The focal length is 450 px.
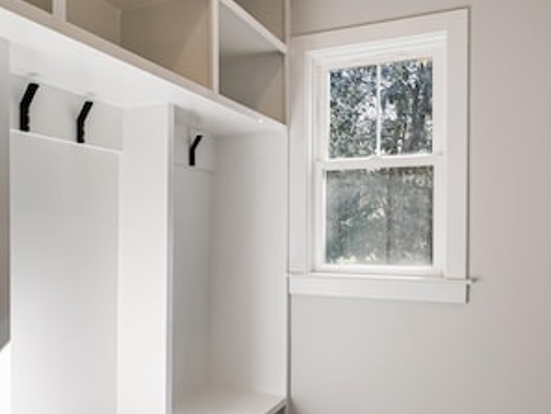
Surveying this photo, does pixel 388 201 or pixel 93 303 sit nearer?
pixel 93 303

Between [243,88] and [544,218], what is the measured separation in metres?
1.60

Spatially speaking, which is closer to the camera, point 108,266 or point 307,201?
point 108,266

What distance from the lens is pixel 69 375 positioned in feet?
5.65

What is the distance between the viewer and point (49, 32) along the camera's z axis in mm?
1174

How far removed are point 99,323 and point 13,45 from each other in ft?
3.49

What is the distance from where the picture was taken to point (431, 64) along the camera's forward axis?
2209 millimetres

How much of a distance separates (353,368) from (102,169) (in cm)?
148

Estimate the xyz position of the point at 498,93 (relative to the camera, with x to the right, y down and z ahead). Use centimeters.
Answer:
(100, -50, 198)

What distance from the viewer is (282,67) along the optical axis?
7.81ft

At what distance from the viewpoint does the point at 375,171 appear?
229 centimetres

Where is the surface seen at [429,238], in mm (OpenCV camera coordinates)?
(755, 158, 2151)

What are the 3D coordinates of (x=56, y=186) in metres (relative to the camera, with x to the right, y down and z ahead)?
(-0.79, -0.07, 1.71)

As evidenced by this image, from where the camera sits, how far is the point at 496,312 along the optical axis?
76.6 inches

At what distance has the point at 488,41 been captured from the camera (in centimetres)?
202

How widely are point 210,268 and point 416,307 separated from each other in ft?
3.66

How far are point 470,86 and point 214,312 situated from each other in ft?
5.69

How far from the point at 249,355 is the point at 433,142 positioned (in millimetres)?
1458

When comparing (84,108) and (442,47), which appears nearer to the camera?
(84,108)

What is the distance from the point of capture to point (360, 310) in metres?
2.20

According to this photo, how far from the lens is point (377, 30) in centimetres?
222
